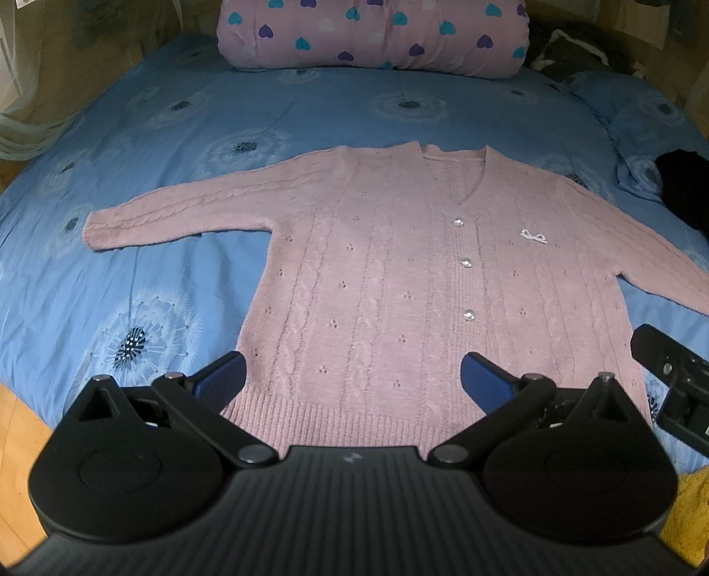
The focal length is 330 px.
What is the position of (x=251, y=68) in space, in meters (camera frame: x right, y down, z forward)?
(-0.318, -0.649, 0.833)

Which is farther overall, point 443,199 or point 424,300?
point 443,199

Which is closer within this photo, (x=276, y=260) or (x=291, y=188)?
(x=276, y=260)

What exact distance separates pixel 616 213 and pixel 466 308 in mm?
366

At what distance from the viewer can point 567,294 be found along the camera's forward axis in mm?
344

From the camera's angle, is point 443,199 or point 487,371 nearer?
point 487,371

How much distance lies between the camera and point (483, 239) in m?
0.402

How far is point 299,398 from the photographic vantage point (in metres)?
0.289

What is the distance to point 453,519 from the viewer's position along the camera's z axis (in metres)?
0.042

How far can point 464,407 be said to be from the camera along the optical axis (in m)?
0.279

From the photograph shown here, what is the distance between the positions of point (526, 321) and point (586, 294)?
0.342 feet

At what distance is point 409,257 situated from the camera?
0.388 metres

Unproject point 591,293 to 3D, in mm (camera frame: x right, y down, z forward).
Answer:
(298, 16, 343)

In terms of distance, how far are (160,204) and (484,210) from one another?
49.7cm

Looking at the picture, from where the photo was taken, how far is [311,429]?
0.271 m

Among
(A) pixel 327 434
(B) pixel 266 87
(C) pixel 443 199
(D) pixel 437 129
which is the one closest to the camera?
(A) pixel 327 434

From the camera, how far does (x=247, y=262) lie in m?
0.399

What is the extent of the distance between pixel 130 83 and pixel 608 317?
153.7 cm

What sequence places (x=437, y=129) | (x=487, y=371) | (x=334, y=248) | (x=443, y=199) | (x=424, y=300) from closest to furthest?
(x=487, y=371)
(x=424, y=300)
(x=334, y=248)
(x=443, y=199)
(x=437, y=129)

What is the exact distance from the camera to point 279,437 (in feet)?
0.871

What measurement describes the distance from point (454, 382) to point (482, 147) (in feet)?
1.483

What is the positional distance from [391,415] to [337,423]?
0.049 meters

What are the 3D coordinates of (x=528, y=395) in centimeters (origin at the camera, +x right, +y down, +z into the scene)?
(5.1, 3.4, 8.4)
